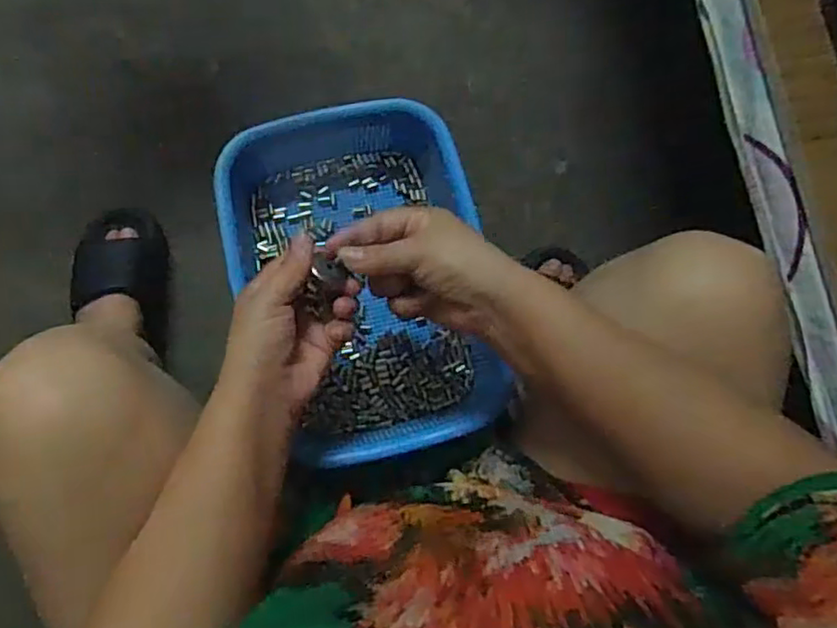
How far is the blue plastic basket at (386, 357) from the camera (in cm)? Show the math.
Edge pixels: (317, 109), (405, 456)
Physical size ~ 31.6 cm
Size in pixels = sqrt((405 - 317)**2 + (456 - 109)**2) = 358 px
Focal length ~ 640 px
Distance from the camera = focal length * physical size / size in pixels = 640 * 31.6 / 358 = 56.5 cm
